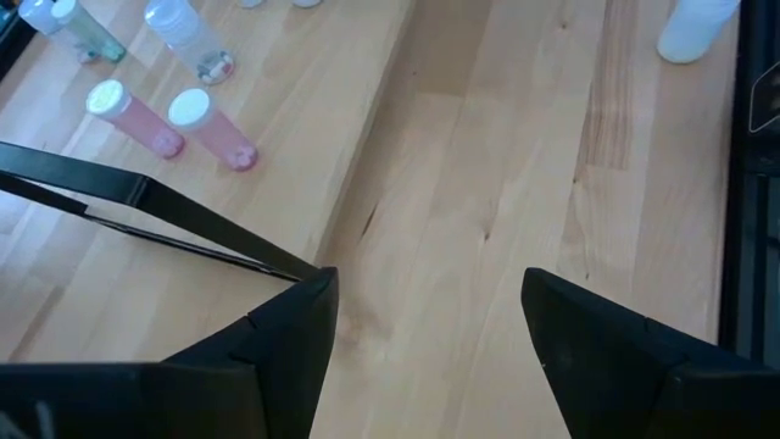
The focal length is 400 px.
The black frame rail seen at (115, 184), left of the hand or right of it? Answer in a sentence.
From the hand's current position, the black frame rail seen at (115, 184) is to the left.
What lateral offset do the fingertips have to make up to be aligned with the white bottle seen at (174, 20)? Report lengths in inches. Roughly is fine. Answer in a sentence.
For the fingers to line up with the white bottle seen at (174, 20), the hand should shift 6 in to the left.
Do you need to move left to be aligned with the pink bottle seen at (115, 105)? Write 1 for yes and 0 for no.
1
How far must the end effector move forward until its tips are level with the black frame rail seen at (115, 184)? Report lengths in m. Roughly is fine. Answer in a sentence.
In the gripper's forward direction, the gap from the tips to the black frame rail seen at (115, 184) measures 0.03 m.
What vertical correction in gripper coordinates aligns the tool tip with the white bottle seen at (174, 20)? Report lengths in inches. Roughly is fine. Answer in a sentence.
In the tool frame, the vertical correction needed to align with the white bottle seen at (174, 20) is 4 in up.
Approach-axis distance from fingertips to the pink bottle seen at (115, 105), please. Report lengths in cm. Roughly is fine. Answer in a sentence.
The along-axis distance from the fingertips to the pink bottle seen at (115, 105) works out to 16 cm.
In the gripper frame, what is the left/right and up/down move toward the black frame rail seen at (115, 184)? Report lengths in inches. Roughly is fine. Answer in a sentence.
In gripper coordinates, pointing the fingers straight at the black frame rail seen at (115, 184) calls for a shift of 4 in to the left and 1 in up.
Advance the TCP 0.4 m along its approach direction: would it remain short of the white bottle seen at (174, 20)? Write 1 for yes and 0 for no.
0
